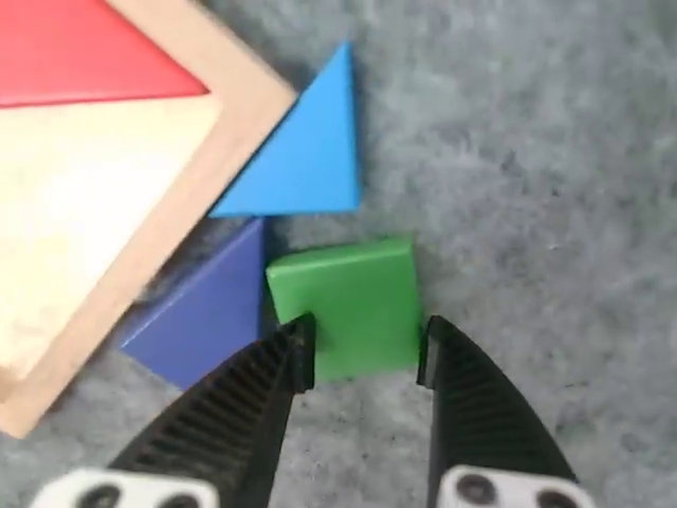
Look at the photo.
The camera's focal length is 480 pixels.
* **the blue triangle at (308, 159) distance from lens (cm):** 10.1
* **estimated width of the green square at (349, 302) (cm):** 3.4
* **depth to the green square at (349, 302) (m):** 0.116
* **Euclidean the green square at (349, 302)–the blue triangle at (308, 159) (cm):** 3.6
